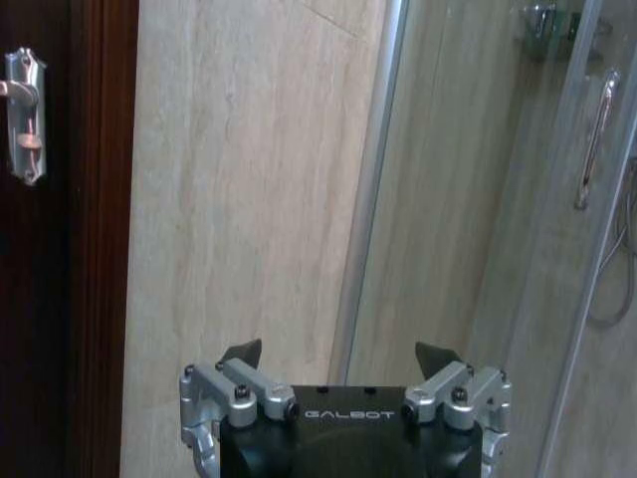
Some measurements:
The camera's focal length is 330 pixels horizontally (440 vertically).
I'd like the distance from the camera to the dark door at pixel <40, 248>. 0.532 m
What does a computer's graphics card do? It processes and produces the images that are shown on the screen.
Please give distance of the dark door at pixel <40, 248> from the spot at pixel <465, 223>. 0.760 m
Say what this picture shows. It shows a bathroom area with a dark wooden door, a beige wall and a glass shower enclosure, seen from above a robot gripper.
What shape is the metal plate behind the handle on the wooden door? Long and narrow, roughly rectangular
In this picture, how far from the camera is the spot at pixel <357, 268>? 0.808 m
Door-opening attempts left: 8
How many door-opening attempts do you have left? I have 8 door-opening attempts left.
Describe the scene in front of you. A dark wooden door with a metal lever handle stands on the left, next to a beige wall with a faint streaked pattern. On the right is a glass shower enclosure with a metal handle, and a shower hose hangs at the far right. My black and silver gripper is at the bottom of the view.
